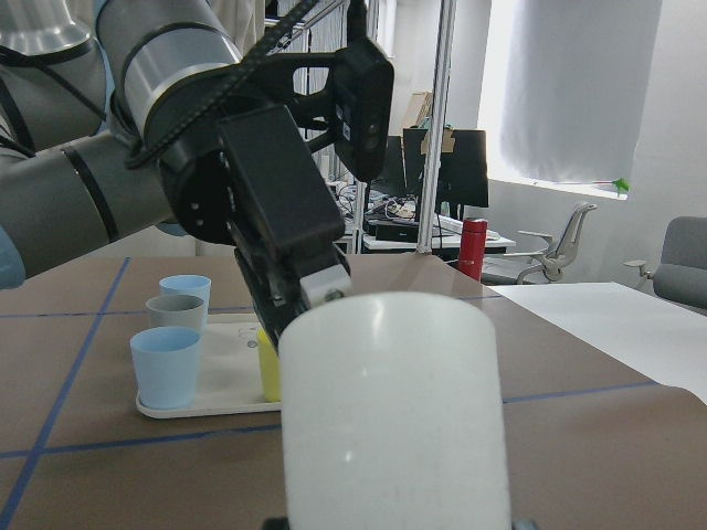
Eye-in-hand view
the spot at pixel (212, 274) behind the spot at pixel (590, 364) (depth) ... 361mm
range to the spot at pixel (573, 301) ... 1455mm
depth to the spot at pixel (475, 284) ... 1198mm
